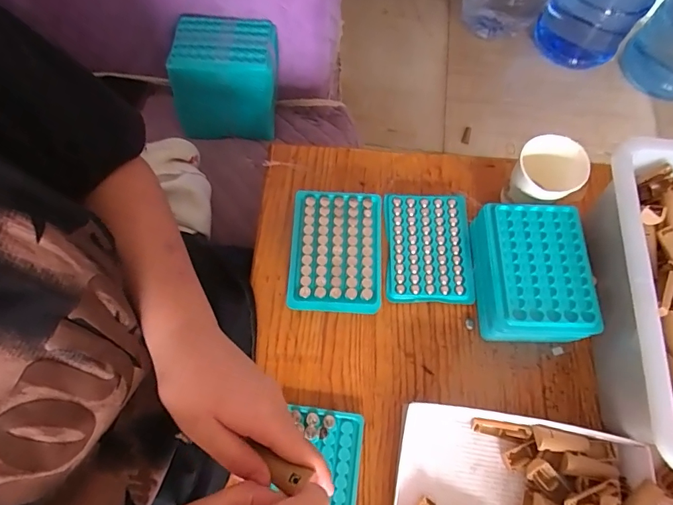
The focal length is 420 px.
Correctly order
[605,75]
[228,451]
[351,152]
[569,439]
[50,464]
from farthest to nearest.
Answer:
[605,75]
[351,152]
[569,439]
[228,451]
[50,464]

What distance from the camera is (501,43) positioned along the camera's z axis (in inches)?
49.62

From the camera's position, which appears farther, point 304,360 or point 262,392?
point 304,360

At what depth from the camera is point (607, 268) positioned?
1.406ft

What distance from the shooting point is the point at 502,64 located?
1238 mm

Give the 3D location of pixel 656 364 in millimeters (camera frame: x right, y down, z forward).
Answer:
(248, 86, 324)

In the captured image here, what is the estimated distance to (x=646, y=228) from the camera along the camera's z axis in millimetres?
371

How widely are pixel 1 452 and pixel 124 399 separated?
7.5 centimetres

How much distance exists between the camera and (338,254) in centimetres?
44.2

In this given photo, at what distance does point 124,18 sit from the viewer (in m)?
0.575

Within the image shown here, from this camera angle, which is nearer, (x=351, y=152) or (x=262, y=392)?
(x=262, y=392)

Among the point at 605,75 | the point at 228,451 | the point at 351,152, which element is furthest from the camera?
the point at 605,75

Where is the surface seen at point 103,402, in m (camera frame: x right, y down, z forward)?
(-0.139, 0.090, 0.251)

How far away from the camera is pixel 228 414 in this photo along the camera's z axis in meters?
0.263

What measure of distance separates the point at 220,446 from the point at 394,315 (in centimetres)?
23.4

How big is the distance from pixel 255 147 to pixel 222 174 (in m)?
0.064

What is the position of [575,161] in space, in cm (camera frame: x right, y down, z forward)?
(25.3, -9.6, 44.3)

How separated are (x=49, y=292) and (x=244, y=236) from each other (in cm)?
38.6

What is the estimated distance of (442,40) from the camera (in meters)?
1.267

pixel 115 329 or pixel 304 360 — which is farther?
pixel 304 360

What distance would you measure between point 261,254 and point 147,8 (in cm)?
38.4

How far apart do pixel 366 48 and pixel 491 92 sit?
0.423m

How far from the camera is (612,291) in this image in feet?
1.374
